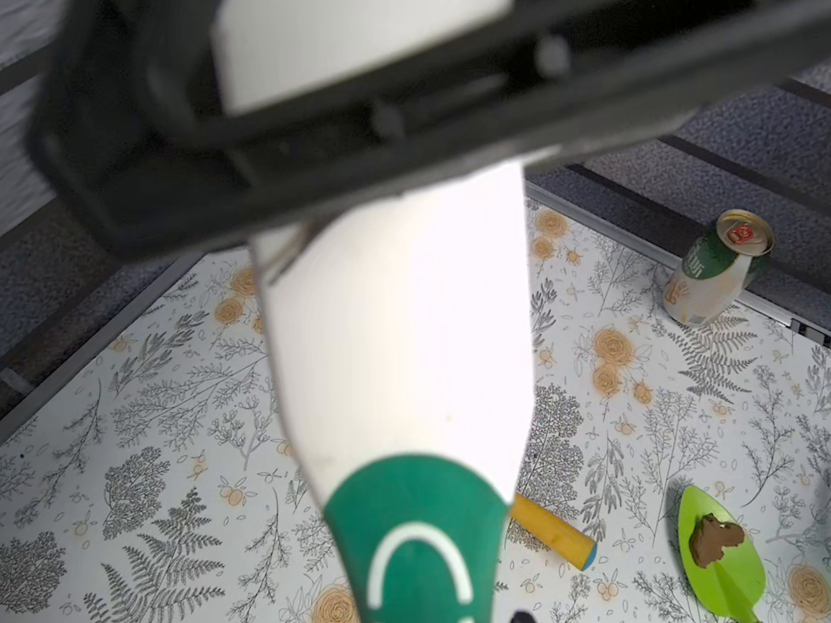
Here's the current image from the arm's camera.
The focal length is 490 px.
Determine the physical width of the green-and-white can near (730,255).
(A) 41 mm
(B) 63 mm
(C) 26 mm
B
